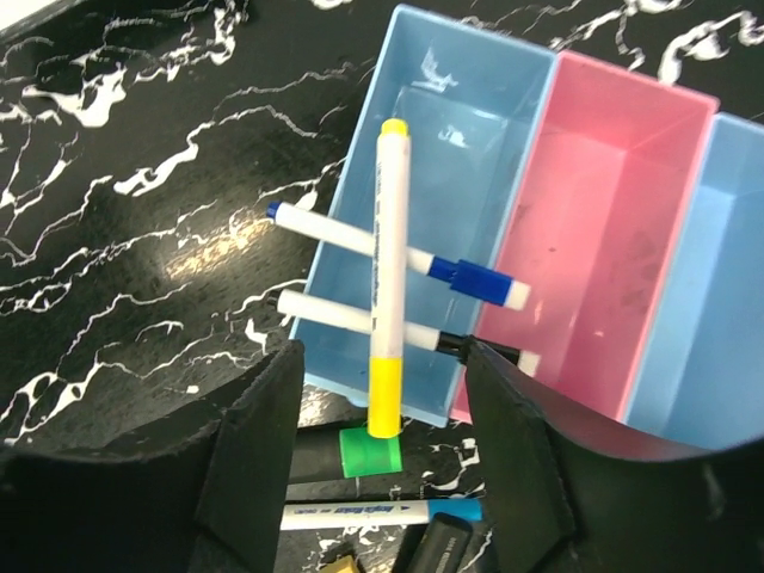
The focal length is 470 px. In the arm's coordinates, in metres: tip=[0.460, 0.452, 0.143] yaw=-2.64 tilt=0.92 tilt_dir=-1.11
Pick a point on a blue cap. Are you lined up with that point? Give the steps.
Blue cap: at (468, 507)
Going straight down, the gripper lands at: (377, 346)
Error right in the picture: about 0.056 m
Error up in the picture: about -0.099 m
Picture right, in the arm's axes = (cos(yaw), sin(yaw)) = (cos(-2.64), sin(-2.64)) = (-0.877, -0.481)
Picture up, in the arm's axes = (-sin(yaw), cos(yaw)) = (0.481, -0.877)
Move = error right * picture right + error up * picture up = 0.056 * (-0.877, -0.481) + (-0.099) * (0.481, -0.877) = (-0.097, 0.060) m
New position = tip + move = (0.460, 0.452) + (-0.097, 0.060) = (0.363, 0.512) m
Distance to move = sqrt((-0.097)^2 + 0.060^2) = 0.114 m
Lined up (within 0.02 m)? 0.114 >= 0.02, so no
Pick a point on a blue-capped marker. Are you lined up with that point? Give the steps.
Blue-capped marker: at (470, 279)
Going straight down, the gripper lands at: (377, 346)
Error right in the picture: about 0.038 m
Error up in the picture: about 0.026 m
Picture right, in the arm's axes = (cos(yaw), sin(yaw)) = (cos(-2.64), sin(-2.64)) = (-0.877, -0.481)
Picture up, in the arm's axes = (-sin(yaw), cos(yaw)) = (0.481, -0.877)
Move = error right * picture right + error up * picture up = 0.038 * (-0.877, -0.481) + 0.026 * (0.481, -0.877) = (-0.021, -0.041) m
New position = tip + move = (0.460, 0.452) + (-0.021, -0.041) = (0.439, 0.411) m
Distance to move = sqrt((-0.021)^2 + (-0.041)^2) = 0.046 m
Lined up (within 0.02 m)? 0.046 >= 0.02, so no
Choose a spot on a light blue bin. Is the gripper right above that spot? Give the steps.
Light blue bin: at (468, 86)
Going straight down, the gripper lands at: (377, 346)
Error right in the picture: about 0.053 m
Error up in the picture: about 0.135 m
Picture right, in the arm's axes = (cos(yaw), sin(yaw)) = (cos(-2.64), sin(-2.64)) = (-0.877, -0.481)
Picture up, in the arm's axes = (-sin(yaw), cos(yaw)) = (0.481, -0.877)
Move = error right * picture right + error up * picture up = 0.053 * (-0.877, -0.481) + 0.135 * (0.481, -0.877) = (0.018, -0.144) m
New position = tip + move = (0.460, 0.452) + (0.018, -0.144) = (0.478, 0.308) m
Distance to move = sqrt(0.018^2 + (-0.144)^2) = 0.145 m
Lined up (within 0.02 m)? 0.145 >= 0.02, so no
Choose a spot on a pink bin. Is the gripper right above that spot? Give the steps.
Pink bin: at (609, 182)
Going straight down, the gripper lands at: (377, 346)
Error right in the picture: about 0.139 m
Error up in the picture: about 0.090 m
Picture right, in the arm's axes = (cos(yaw), sin(yaw)) = (cos(-2.64), sin(-2.64)) = (-0.877, -0.481)
Picture up, in the arm's axes = (-sin(yaw), cos(yaw)) = (0.481, -0.877)
Move = error right * picture right + error up * picture up = 0.139 * (-0.877, -0.481) + 0.090 * (0.481, -0.877) = (-0.079, -0.146) m
New position = tip + move = (0.460, 0.452) + (-0.079, -0.146) = (0.381, 0.306) m
Distance to move = sqrt((-0.079)^2 + (-0.146)^2) = 0.166 m
Lined up (within 0.02 m)? 0.166 >= 0.02, so no
